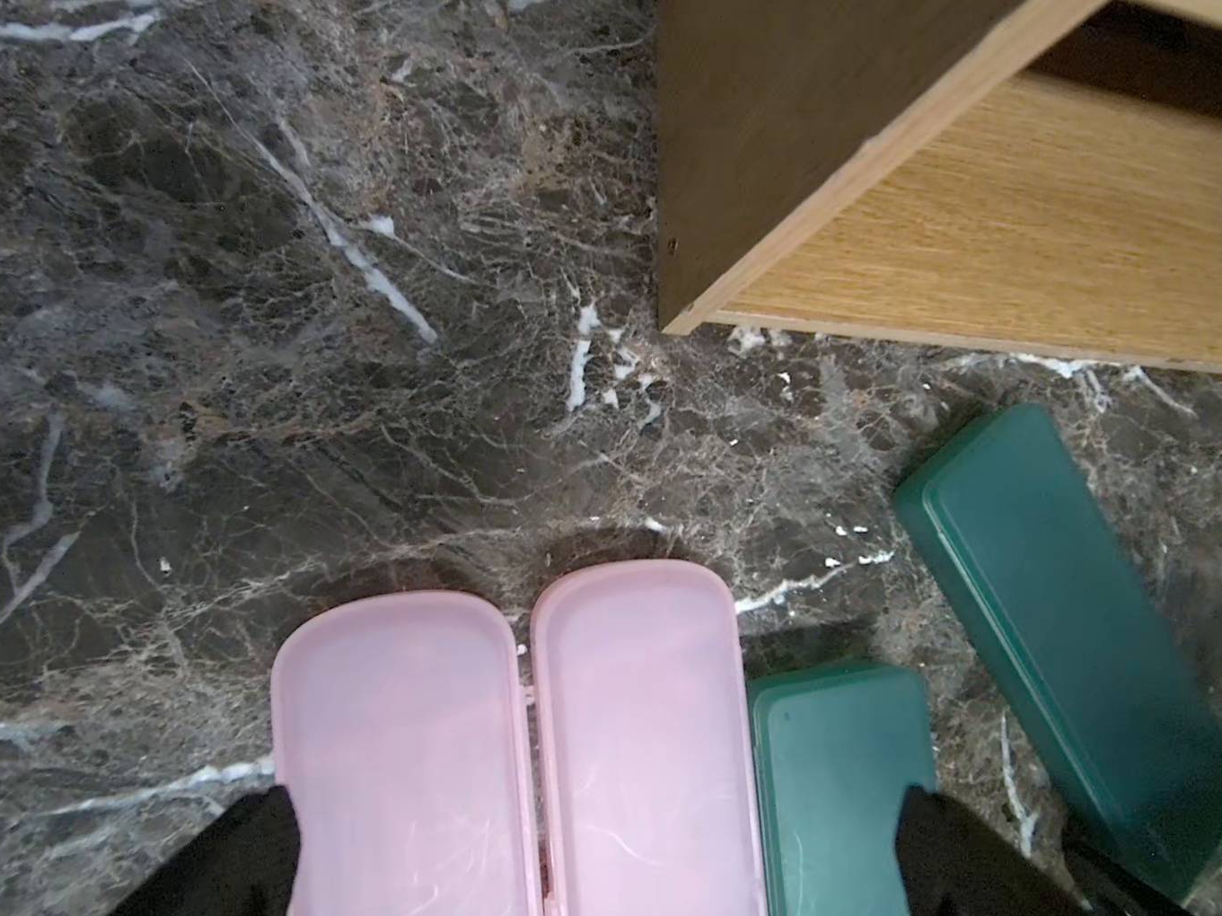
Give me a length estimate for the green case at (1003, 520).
Approximately 196 mm
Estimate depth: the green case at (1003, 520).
Approximately 244 mm
